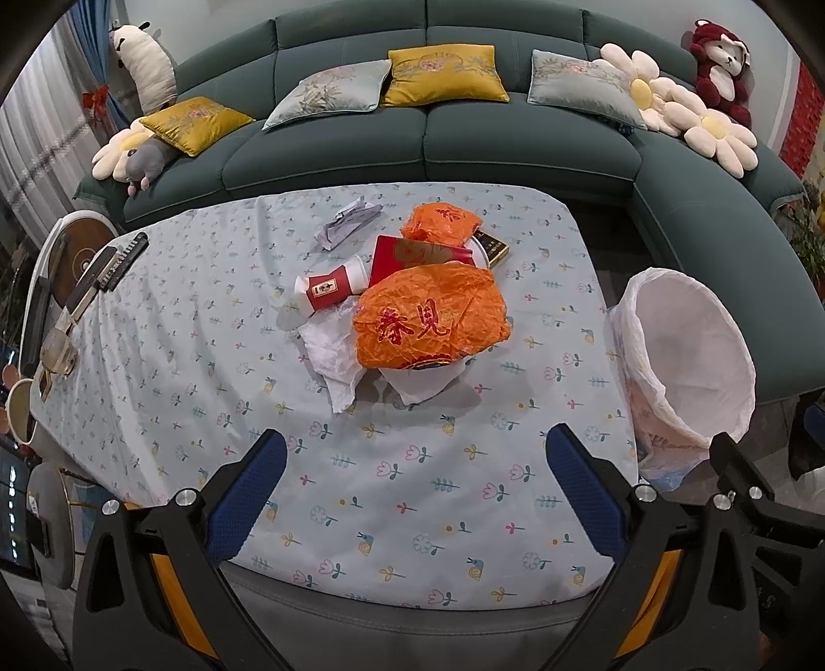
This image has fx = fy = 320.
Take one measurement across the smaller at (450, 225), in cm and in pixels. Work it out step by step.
Real size ≈ 8.1 cm
Endpoints: (409, 218), (477, 230)
Apparent size = √((477 − 409)² + (230 − 218)²) = 69 px
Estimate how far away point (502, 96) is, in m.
0.798
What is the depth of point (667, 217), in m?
0.597
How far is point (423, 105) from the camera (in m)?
0.873
